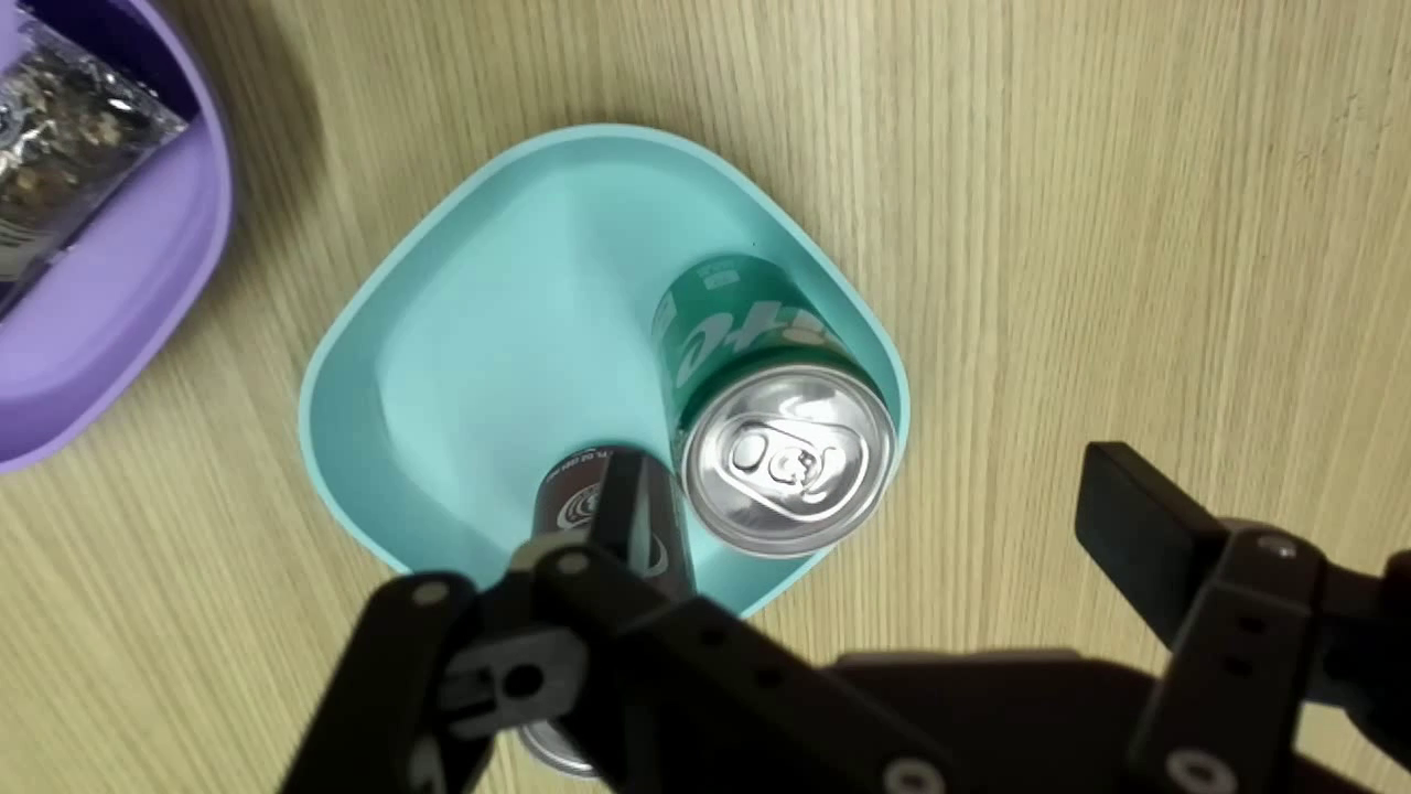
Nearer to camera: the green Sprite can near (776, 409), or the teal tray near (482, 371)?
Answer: The green Sprite can
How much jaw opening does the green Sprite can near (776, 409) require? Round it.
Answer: Approximately 5 cm
